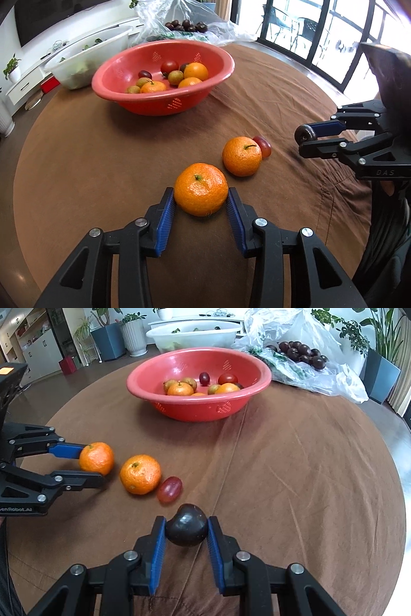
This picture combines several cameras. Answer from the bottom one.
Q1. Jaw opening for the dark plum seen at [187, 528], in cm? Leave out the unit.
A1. 2.4

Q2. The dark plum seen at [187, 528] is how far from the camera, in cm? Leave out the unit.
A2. 10.5

